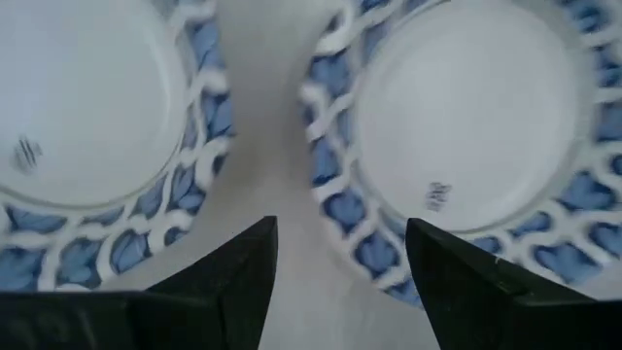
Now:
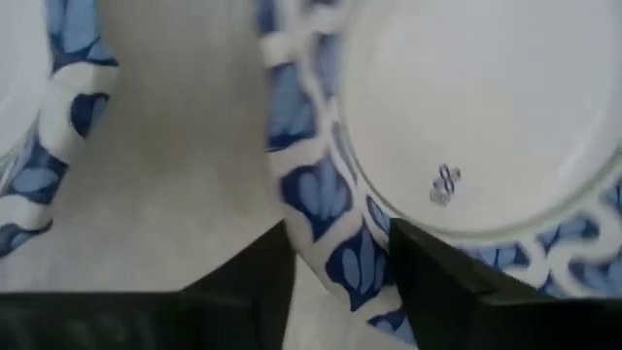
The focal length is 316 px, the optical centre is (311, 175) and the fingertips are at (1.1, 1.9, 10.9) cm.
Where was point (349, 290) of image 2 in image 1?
[369, 270]
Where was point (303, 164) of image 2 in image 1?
[334, 193]
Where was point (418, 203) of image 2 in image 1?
[416, 210]
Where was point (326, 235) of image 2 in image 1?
[350, 235]
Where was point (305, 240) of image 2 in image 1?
[337, 238]
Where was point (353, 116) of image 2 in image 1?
[368, 151]
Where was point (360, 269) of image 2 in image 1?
[375, 255]
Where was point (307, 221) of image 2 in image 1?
[339, 226]
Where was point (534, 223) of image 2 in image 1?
[504, 222]
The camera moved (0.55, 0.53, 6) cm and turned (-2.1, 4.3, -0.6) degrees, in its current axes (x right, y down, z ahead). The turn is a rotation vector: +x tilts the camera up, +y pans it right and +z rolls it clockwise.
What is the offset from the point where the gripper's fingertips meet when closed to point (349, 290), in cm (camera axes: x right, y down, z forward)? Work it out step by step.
Same point in image 1: (369, 270)
Lens distortion: small
With the camera's turn undone = (369, 270) rotated by (2.1, -4.3, 0.6) degrees = (343, 257)
Disparity in y = 257 - 290 = -33 px
Pixels from centre = 257 - 175 = 82 px
Depth = (focal length * move down - pixels from centre * move ahead) / disparity = (316 * 0.53 - 82 * 6) / (-33) = (167.48 - 492) / (-33) = -324.52 / (-33) = 9.8 cm
Right of the camera = (x - centre x) * depth / focal length = (349 - 311) * 9.8 / 316 = 1.2 cm
Down from the camera = (y - centre y) * depth / focal length = (290 - 175) * 9.8 / 316 = 3.6 cm
Offset = (right, down, depth) - fingertips = (1.2, 3.6, 9.8) - (1.1, 1.9, 10.9) = (0.1, 1.7, -1.1) cm
Between the fingers? maybe
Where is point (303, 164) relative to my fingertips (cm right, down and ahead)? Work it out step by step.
Same point in image 1: (334, 193)
Lens distortion: small, but there's too little parallax to triangulate reliably
Estimated depth: about 9.5 cm
Right of the camera = (x - centre x) * depth / focal length = (303 - 311) * 9.5 / 316 = -0.2 cm
Down from the camera = (y - centre y) * depth / focal length = (164 - 175) * 9.5 / 316 = -0.3 cm
Offset = (right, down, depth) - fingertips = (-0.2, -0.3, 9.5) - (1.1, 1.9, 10.9) = (-1.3, -2.2, -1.4) cm
Between the fingers? no
